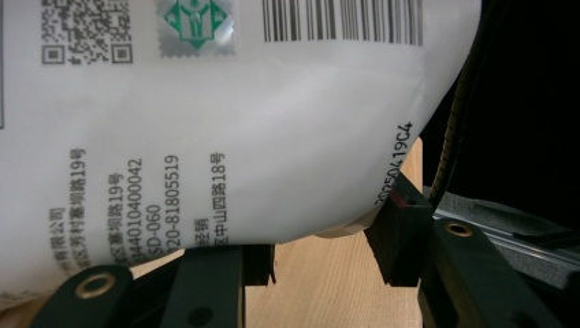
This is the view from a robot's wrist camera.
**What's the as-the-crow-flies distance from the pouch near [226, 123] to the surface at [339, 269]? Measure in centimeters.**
About 17.6 centimeters

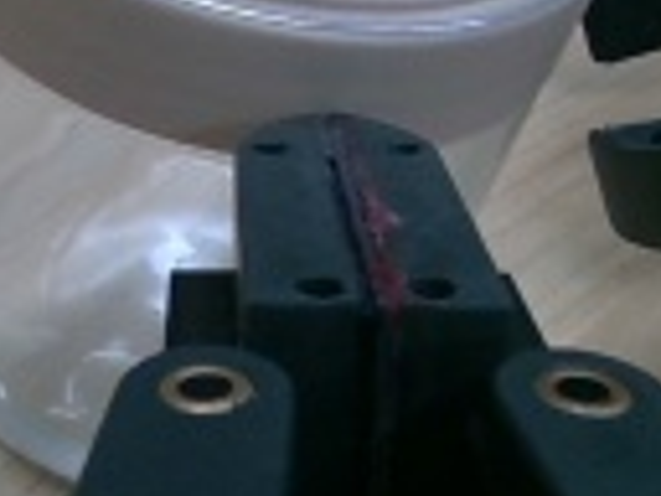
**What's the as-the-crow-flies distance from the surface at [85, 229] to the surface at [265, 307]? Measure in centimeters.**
About 4.1 centimeters

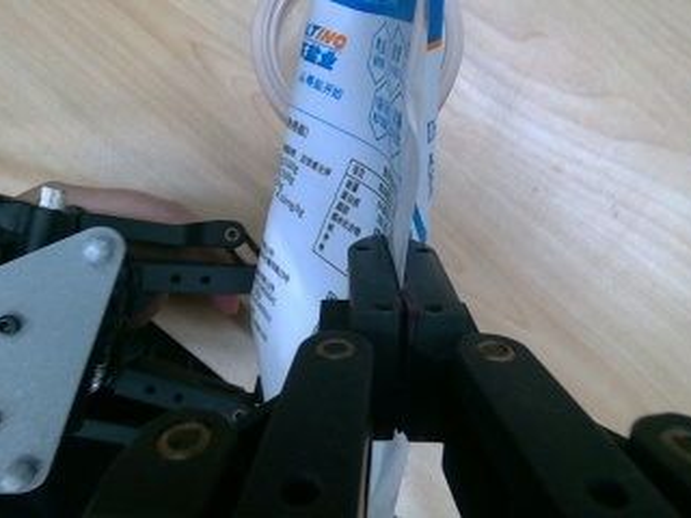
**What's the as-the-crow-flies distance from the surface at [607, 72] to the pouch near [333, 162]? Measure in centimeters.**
About 21.0 centimeters

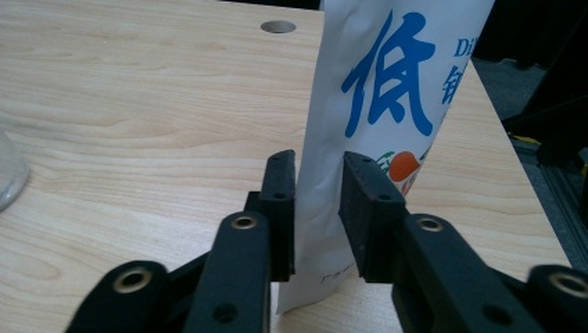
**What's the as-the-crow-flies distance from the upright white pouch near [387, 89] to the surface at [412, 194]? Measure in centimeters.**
About 11.4 centimeters

